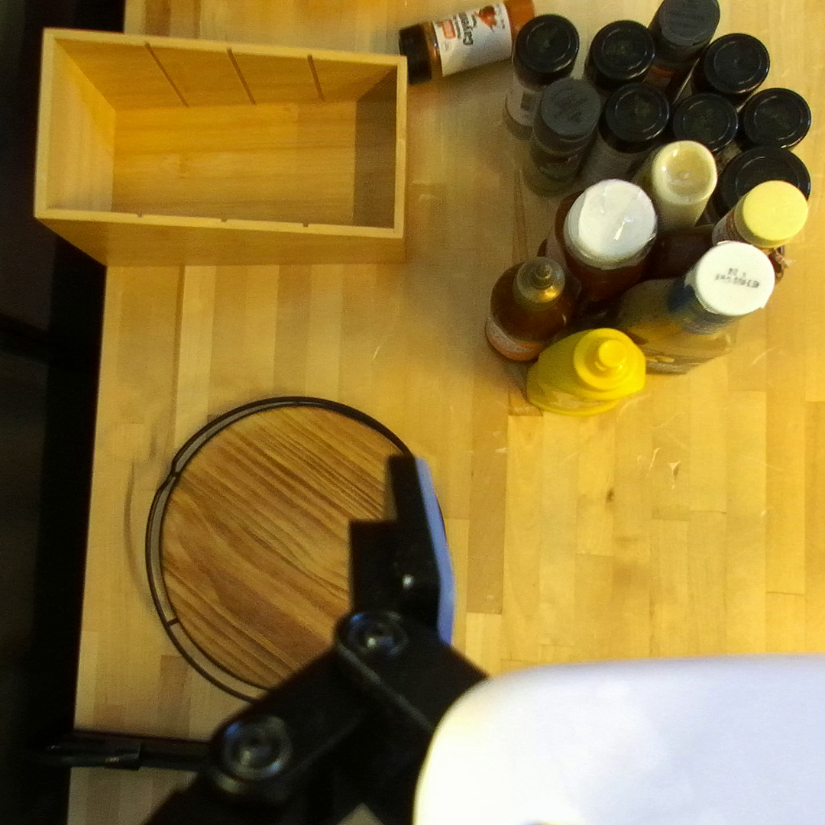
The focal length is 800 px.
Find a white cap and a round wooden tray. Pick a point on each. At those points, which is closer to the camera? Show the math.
White cap: pixel (613, 213), depth: about 51.1 cm
Round wooden tray: pixel (276, 477), depth: about 65.4 cm
Comparison: 51.1 < 65.4
Closer: white cap
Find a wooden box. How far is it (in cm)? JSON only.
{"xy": [221, 159], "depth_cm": 70.0}
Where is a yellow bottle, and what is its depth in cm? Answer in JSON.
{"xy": [587, 370], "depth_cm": 51.7}
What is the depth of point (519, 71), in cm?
58.4
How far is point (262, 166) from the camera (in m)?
0.695
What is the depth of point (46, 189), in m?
0.603
